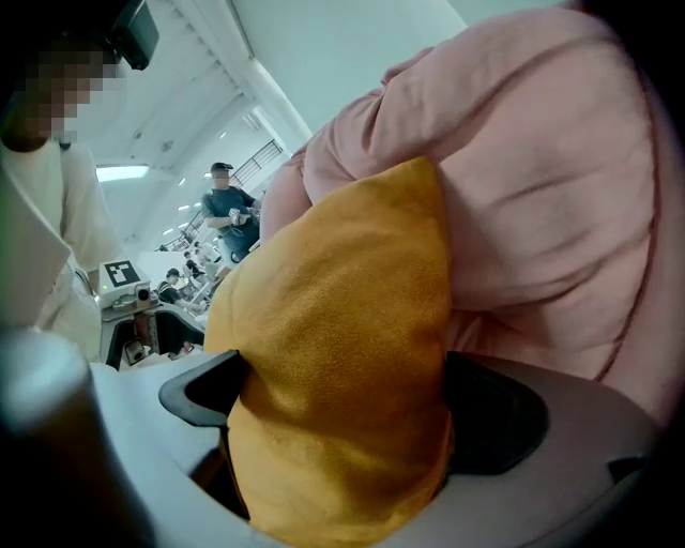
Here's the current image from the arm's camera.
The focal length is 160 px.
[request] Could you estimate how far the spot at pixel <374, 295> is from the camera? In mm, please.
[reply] Approximately 76mm.
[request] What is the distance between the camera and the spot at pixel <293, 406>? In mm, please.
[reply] Around 67mm.
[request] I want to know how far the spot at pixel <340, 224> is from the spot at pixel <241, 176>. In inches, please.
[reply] approx 246.6in
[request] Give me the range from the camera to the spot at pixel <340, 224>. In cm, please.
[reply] Close to 9.4cm.
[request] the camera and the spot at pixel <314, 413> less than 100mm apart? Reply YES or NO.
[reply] YES
